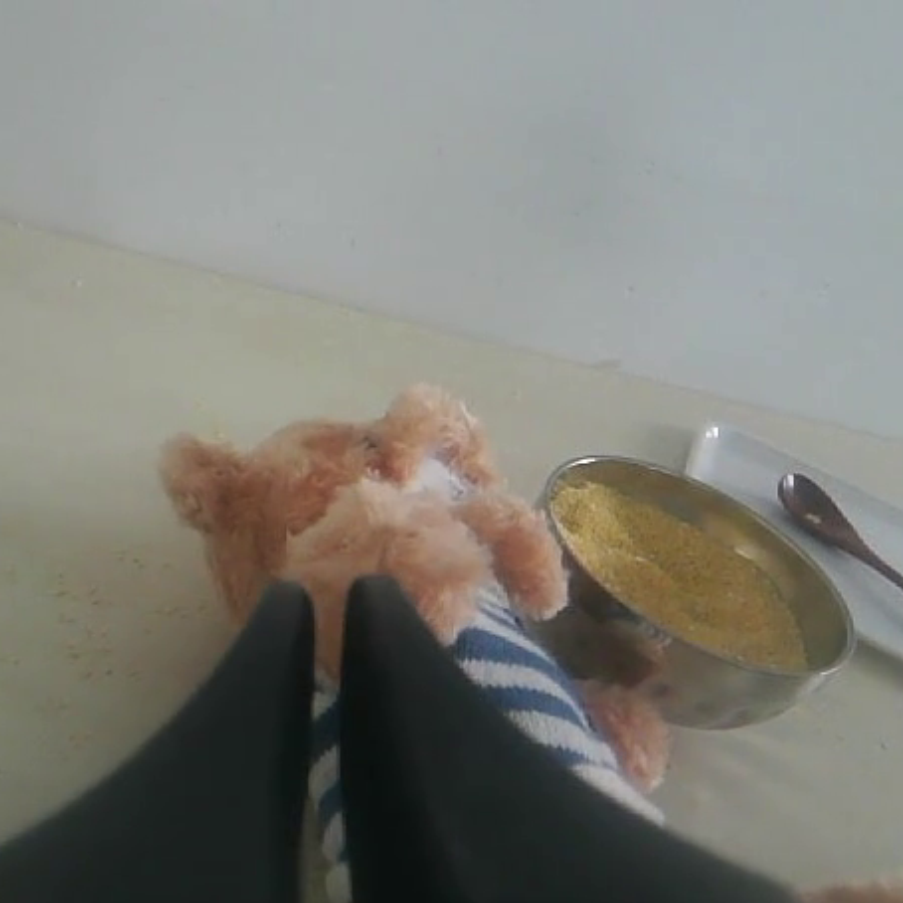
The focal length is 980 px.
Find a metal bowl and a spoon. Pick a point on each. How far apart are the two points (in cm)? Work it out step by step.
Metal bowl: at (701, 687), depth ≈ 37.5 cm
Spoon: at (806, 502), depth ≈ 63.5 cm
Offset across the image ≈ 17.3 cm
Depth offset = 63.5 - 37.5 = 26.0 cm
Straight-line distance = sqrt(offset across the image^2 + depth offset^2) = sqrt(17.3^2 + 26.0^2) = 31.2 cm
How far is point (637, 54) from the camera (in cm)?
60.8
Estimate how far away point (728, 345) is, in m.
0.756
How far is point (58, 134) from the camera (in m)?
0.622
